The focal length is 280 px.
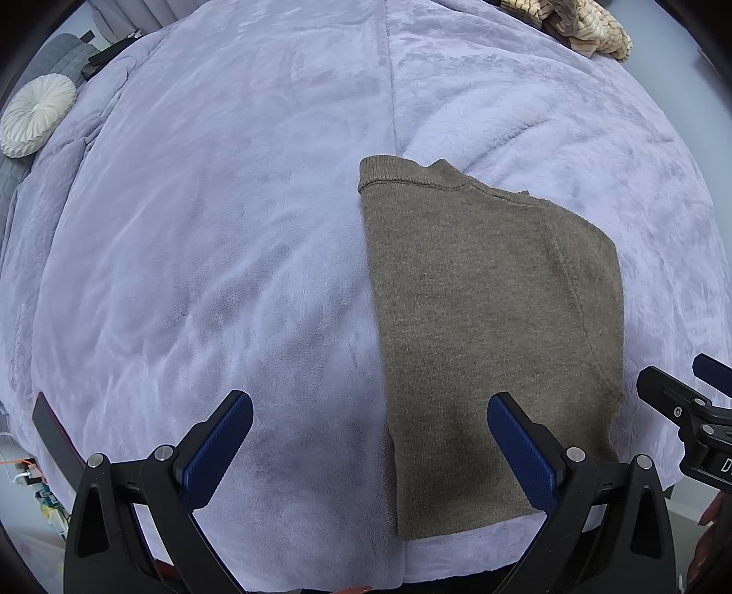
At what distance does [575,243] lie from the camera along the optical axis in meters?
0.191

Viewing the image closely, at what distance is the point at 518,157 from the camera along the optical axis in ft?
0.742

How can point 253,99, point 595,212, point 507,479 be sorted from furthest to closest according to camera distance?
point 253,99, point 595,212, point 507,479

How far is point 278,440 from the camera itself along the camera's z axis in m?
0.193

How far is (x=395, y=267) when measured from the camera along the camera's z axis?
18.9cm

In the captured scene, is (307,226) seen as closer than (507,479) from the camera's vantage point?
No

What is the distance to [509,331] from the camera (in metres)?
0.176

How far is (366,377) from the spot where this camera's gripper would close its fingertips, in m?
0.072

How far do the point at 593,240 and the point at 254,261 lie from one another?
31.3 centimetres

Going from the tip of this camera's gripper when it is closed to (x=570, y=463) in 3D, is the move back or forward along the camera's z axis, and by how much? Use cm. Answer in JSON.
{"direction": "back", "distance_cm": 7.0}

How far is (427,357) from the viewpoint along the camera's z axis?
0.564ft

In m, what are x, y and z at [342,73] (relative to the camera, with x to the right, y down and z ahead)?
(-0.032, -0.312, 0.273)

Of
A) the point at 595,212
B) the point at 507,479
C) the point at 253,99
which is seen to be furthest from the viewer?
the point at 253,99

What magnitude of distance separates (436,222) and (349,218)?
0.071m

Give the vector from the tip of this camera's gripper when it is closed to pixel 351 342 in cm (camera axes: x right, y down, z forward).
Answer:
(-1.1, -1.2, 7.6)

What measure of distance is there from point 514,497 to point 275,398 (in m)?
0.194

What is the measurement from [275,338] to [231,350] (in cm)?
4.2

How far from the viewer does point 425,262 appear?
18.8cm

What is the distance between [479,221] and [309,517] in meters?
0.271

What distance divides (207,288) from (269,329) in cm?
7.6

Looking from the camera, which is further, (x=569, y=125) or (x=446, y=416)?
(x=569, y=125)

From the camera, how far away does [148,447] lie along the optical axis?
0.179 m

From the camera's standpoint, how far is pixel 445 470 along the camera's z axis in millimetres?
157

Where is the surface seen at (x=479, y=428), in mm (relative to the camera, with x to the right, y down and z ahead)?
(72, 75, 159)

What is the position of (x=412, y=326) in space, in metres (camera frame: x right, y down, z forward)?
(0.029, 0.010, 0.178)

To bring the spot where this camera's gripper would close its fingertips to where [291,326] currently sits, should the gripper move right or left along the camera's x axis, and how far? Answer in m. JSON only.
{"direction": "left", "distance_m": 0.057}

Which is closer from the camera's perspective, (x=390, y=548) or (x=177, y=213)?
(x=390, y=548)
